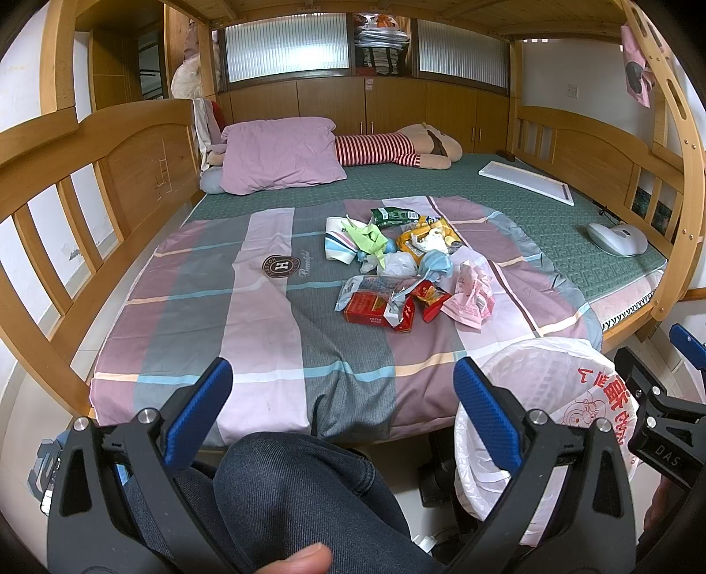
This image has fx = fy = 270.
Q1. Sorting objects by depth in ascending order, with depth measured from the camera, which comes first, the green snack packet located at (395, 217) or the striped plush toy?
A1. The green snack packet.

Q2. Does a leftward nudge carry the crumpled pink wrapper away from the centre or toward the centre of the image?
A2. Toward the centre.

